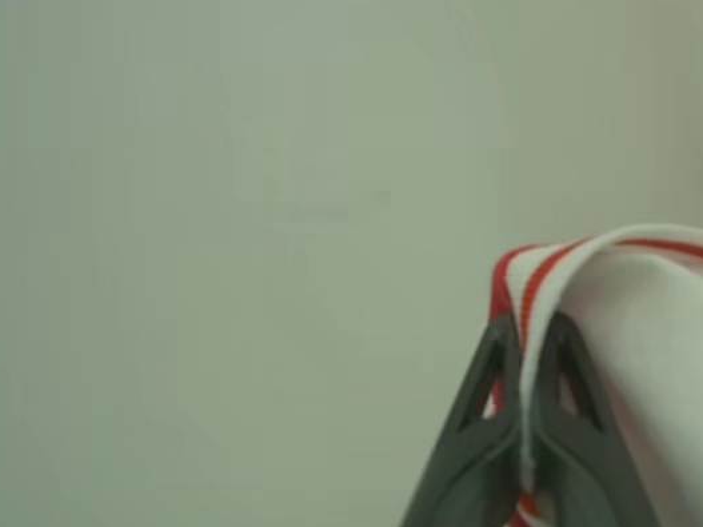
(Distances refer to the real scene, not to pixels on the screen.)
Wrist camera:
the spot at pixel <83, 87> distance from the spot at pixel <324, 295>: 187 millimetres
the spot at pixel <295, 416> / the spot at pixel <22, 488> distance: 151 millimetres
the spot at pixel <182, 47> distance from lens: 449 millimetres
Distance (the spot at pixel <271, 386>, the spot at pixel <182, 47>): 223 millimetres
viewer distance to the spot at pixel <2, 268>: 406 millimetres
